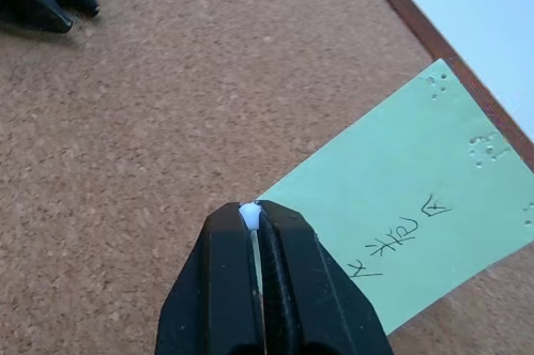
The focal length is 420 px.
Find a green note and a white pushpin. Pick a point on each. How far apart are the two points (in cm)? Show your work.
Green note: at (420, 196), depth ~ 11.4 cm
White pushpin: at (250, 210), depth ~ 9.8 cm
Gap across the image ~ 4.7 cm
Depth gap = 11.4 - 9.8 = 1.6 cm
Total distance = sqrt(gap across the image**2 + depth gap**2) = sqrt(4.7**2 + 1.6**2) = 5.0 cm
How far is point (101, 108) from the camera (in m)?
0.165
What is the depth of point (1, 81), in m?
0.160
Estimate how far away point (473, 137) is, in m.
0.110
